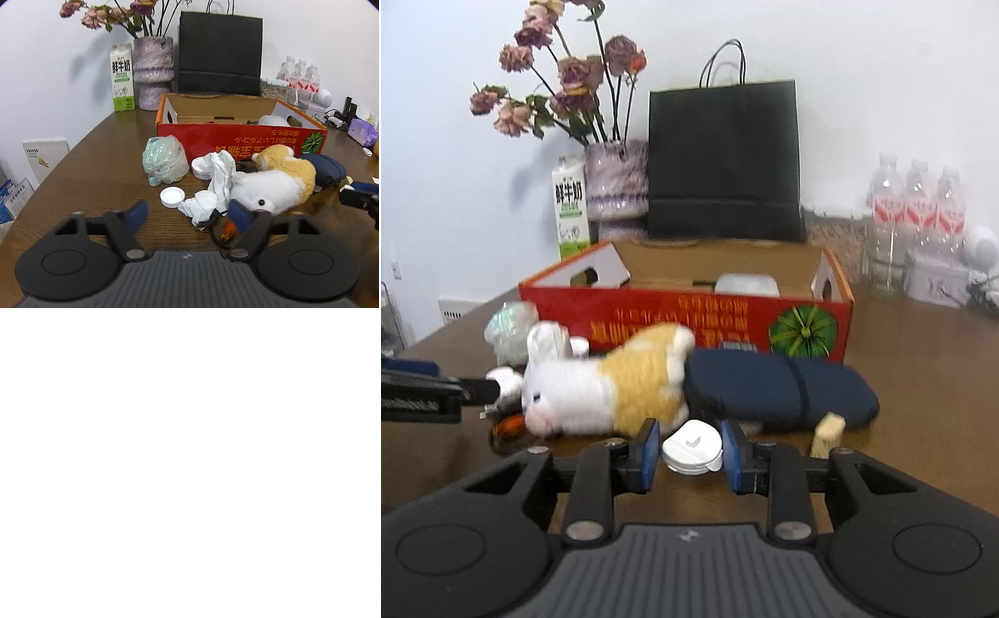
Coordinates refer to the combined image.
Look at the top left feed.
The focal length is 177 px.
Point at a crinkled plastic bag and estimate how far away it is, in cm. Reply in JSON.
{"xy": [164, 163], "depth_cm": 21.8}
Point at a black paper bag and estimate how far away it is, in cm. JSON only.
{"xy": [219, 52], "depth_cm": 46.1}
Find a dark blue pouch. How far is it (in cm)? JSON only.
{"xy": [326, 169], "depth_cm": 19.5}
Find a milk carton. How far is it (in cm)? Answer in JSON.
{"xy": [121, 79], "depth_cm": 51.5}
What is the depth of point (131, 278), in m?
0.044
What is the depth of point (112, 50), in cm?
47.2
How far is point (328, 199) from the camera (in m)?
0.209
